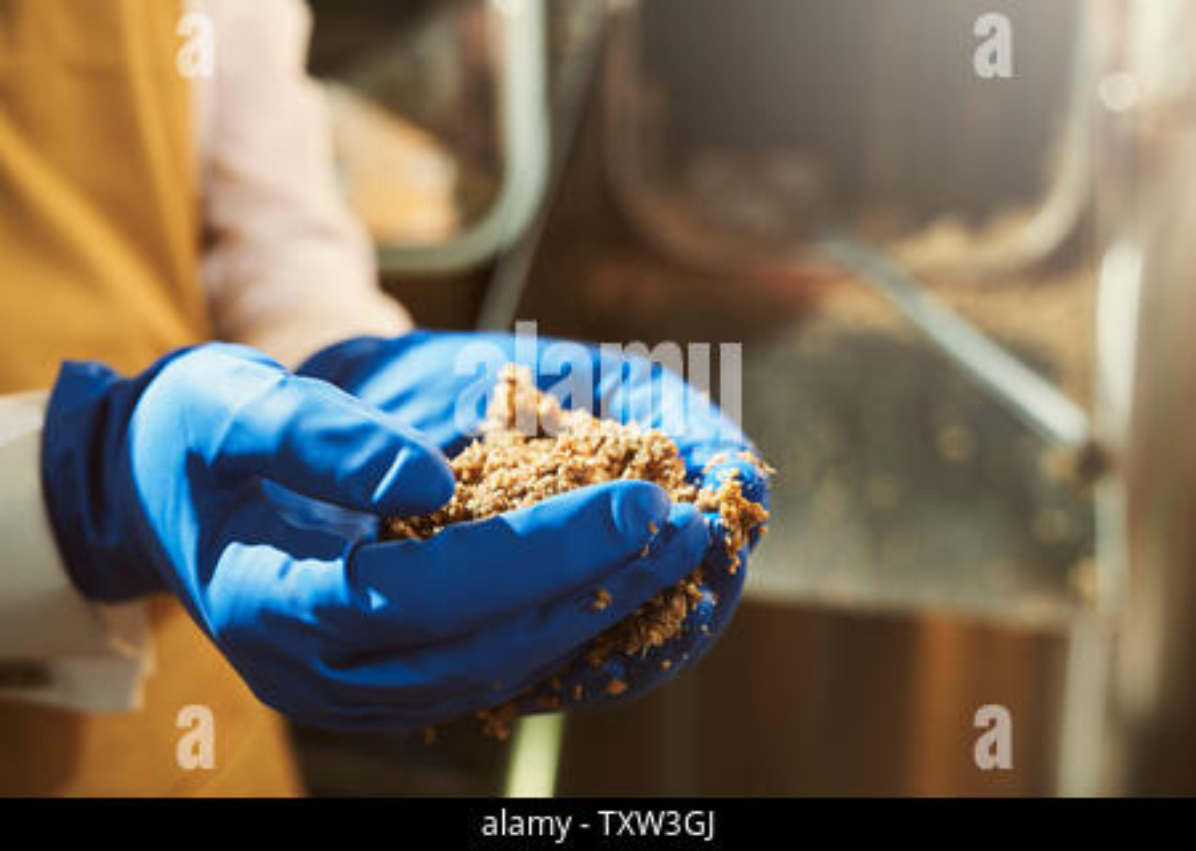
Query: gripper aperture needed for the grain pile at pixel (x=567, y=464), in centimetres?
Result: 11.9 centimeters.
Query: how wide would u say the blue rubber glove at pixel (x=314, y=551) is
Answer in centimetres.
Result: 10.5 centimeters.
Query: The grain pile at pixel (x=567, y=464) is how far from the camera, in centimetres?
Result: 45.0 centimeters.
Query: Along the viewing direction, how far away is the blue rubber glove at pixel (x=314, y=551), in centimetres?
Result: 42.1 centimeters.
